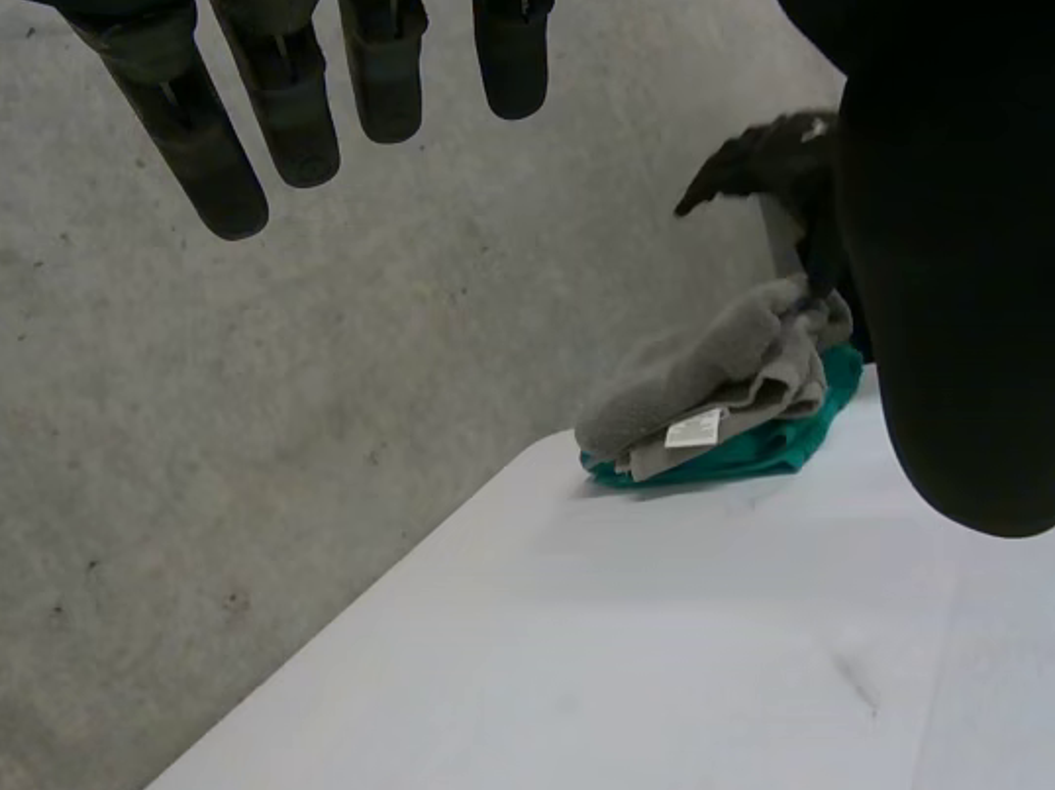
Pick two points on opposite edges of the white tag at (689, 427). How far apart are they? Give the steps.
Actual size ~ 4.0 cm
Edge pixels: (669, 427), (718, 427)
Size in the image = 718 - 669 = 49 px
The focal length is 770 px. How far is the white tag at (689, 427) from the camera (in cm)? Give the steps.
Depth = focal length * actual size / size in the image = 770 * 4.0 / 49 = 62.9 cm
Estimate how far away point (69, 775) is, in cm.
55.6
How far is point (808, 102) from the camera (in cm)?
200.7
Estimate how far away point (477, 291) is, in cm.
95.9
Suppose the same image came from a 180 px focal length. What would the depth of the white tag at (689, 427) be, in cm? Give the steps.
Depth = focal length * actual size / size in the image = 180 * 4.0 / 49 = 14.7 cm
